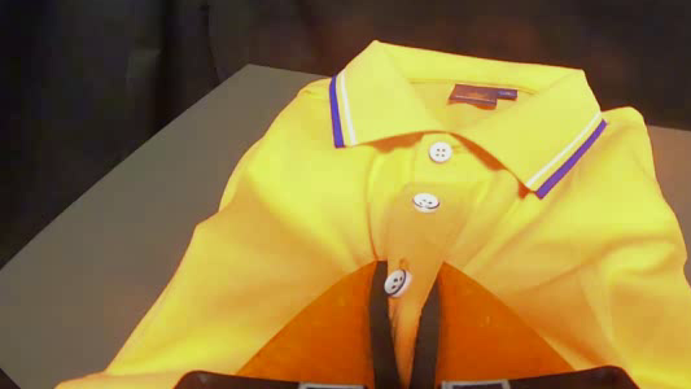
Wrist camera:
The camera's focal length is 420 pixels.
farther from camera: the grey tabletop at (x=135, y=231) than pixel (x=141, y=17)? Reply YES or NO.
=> NO
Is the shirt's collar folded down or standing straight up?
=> The collar is folded down.
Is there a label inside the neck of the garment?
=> Yes, a dark one.
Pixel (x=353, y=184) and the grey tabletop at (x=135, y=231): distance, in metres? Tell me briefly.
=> It comes to 0.150 m.
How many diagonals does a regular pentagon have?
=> A regular pentagon has five diagonals.
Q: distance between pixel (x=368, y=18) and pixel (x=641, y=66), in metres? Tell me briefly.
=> I'd say 0.492 m.
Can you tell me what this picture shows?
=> A yellow collared shirt with white buttons lies on a grey surface against a dark background, with orange and black gripper fingers reaching in from the bottom.
